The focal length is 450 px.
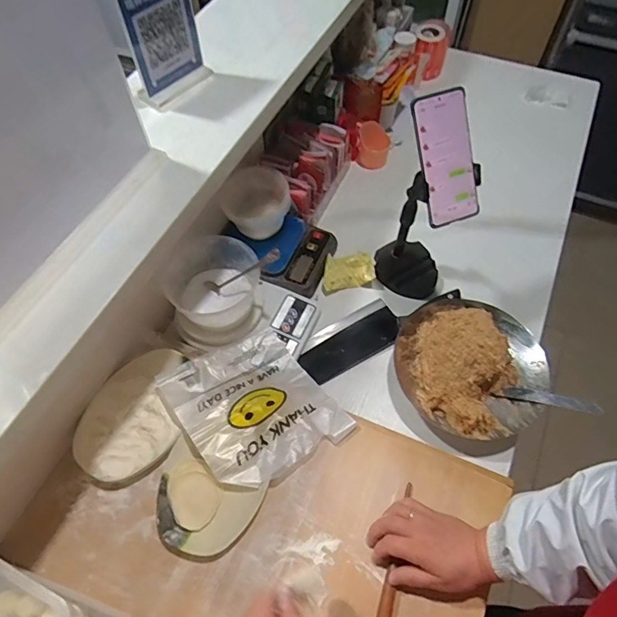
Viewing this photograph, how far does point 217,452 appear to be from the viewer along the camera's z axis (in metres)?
0.596

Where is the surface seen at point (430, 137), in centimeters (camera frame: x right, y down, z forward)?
(15.5, -21.6, 57.9)

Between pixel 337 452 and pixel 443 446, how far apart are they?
0.531ft

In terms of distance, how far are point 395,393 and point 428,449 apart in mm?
105

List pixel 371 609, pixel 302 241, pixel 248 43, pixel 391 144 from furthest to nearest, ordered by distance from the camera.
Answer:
pixel 391 144 > pixel 302 241 > pixel 248 43 > pixel 371 609

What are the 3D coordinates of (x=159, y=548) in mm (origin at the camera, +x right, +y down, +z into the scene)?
(-192, 309, 565)

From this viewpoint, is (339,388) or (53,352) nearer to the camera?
(53,352)

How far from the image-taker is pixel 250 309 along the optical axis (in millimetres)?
725

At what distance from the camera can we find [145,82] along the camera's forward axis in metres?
0.591

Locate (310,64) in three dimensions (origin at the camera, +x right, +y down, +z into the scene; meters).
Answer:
(0.003, -0.377, 0.712)

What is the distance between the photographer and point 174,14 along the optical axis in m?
0.573

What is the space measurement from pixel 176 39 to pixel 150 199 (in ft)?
0.765

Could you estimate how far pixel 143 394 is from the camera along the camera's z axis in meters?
0.654

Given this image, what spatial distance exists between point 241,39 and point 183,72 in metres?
0.143

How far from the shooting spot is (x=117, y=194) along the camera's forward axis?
52.0cm

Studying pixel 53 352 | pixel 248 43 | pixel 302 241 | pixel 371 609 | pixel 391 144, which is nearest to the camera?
pixel 53 352

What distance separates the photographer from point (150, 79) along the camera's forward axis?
23.37 inches

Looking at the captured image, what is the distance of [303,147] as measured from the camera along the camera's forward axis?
35.36 inches

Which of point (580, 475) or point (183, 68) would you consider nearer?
point (580, 475)

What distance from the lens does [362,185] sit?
3.197 feet

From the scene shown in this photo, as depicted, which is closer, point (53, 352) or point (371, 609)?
point (53, 352)

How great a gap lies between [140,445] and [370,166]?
2.373 ft

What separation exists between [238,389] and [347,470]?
0.637ft
